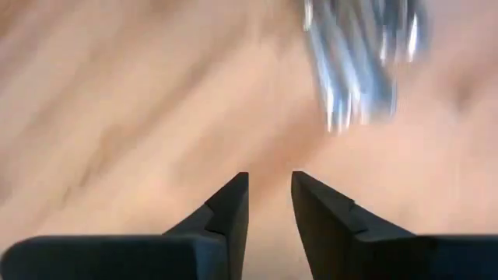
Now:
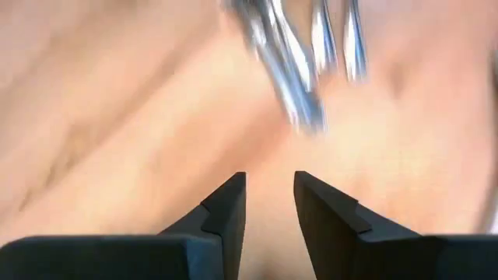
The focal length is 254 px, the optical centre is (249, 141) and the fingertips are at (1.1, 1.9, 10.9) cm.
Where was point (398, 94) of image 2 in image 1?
[461, 107]
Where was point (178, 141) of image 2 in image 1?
[204, 146]
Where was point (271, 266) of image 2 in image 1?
out of view
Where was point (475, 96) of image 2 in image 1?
out of view
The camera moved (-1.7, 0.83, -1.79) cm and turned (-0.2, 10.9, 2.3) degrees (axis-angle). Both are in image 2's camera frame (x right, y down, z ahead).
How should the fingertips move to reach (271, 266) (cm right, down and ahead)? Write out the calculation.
Match in image 1: out of view, so can't triangulate
Depth ≈ 20.3 cm
Right of the camera = (x - centre x) × depth / focal length = (271 - 249) × 20.3 / 254 = 1.8 cm
Down from the camera = (y - centre y) × depth / focal length = (266 - 141) × 20.3 / 254 = 10.0 cm
From the fingertips = (right, down, depth) - fingertips = (1.8, 10.0, 20.3) - (1.1, 1.9, 10.9) = (0.7, 8.1, 9.4) cm
Between the fingers? no
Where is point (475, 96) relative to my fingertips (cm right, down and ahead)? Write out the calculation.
Match in image 1: out of view, so can't triangulate
Depth ≈ 22.9 cm
Right of the camera ≈ 20.7 cm
Down from the camera ≈ -4.0 cm
From the fingertips = (right, down, depth) - fingertips = (20.7, -4.0, 22.9) - (1.1, 1.9, 10.9) = (19.6, -5.9, 12.0) cm
Between the fingers? no
